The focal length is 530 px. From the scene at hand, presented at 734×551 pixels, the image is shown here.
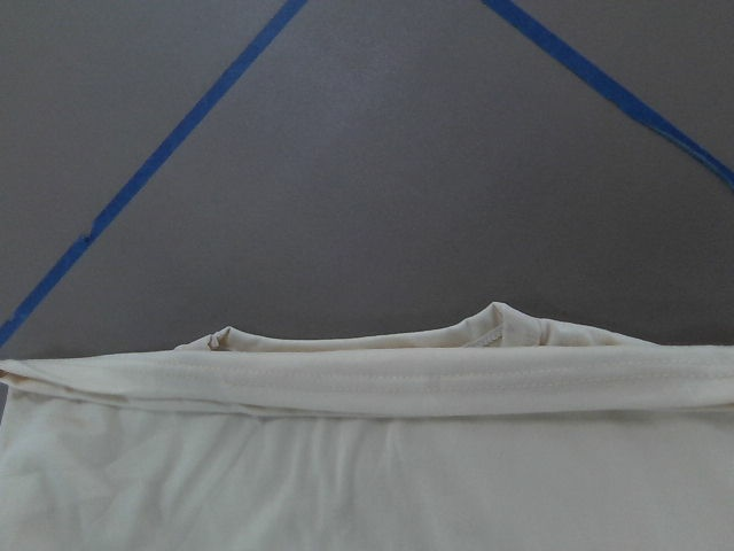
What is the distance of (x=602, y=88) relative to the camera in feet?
0.893

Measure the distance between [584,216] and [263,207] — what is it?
175 millimetres

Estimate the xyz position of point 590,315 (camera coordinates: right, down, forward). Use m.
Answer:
(0.109, 0.020, 0.262)

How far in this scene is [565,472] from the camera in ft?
0.835

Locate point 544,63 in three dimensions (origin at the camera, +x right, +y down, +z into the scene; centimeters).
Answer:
(9.3, -11.1, 28.0)

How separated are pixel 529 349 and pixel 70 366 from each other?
26.1cm

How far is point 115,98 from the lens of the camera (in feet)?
1.098

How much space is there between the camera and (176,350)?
30.5cm

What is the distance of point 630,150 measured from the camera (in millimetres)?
266

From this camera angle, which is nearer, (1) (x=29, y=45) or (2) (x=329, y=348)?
(2) (x=329, y=348)

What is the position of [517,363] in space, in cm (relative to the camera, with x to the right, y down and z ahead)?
(7.1, 4.2, 25.1)

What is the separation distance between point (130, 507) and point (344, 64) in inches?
11.02

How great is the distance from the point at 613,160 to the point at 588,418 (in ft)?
0.422

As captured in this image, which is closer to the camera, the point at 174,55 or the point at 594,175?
the point at 594,175

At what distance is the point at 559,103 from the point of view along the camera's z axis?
0.276 metres

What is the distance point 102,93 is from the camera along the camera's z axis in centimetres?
33.7

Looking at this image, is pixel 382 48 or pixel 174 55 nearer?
pixel 382 48

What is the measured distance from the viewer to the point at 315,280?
0.295m

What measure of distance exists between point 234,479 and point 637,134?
278 mm

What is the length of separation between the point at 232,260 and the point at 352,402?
0.107m

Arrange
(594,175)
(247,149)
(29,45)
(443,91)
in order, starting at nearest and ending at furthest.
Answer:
1. (594,175)
2. (443,91)
3. (247,149)
4. (29,45)

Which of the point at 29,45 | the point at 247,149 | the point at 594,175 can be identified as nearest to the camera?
the point at 594,175

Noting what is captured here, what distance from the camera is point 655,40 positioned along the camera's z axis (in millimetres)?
269
